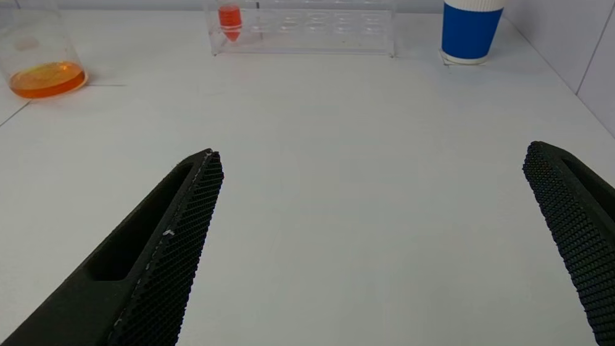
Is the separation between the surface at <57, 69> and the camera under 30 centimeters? no
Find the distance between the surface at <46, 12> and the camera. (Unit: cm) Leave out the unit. 42.5
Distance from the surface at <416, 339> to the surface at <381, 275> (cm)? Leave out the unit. 4.6
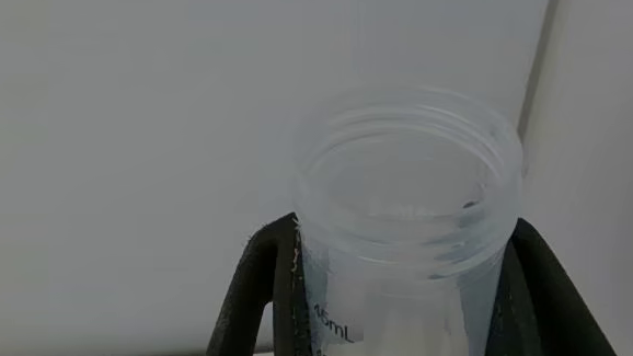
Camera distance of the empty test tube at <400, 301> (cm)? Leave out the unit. 14.2
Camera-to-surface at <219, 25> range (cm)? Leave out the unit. 30.4
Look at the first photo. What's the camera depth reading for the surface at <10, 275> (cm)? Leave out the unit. 27.3
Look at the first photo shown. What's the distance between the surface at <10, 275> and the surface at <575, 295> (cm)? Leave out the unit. 35.8
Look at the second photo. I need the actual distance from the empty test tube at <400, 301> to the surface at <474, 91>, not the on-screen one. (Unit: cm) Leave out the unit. 21.8
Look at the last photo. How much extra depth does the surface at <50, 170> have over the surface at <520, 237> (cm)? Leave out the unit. 18.5
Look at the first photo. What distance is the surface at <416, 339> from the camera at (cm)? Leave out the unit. 21.9
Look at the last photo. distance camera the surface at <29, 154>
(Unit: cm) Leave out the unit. 33.5
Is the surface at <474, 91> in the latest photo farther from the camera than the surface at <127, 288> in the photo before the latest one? yes
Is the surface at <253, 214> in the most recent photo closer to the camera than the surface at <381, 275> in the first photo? no
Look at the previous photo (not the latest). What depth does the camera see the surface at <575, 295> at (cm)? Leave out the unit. 23.3
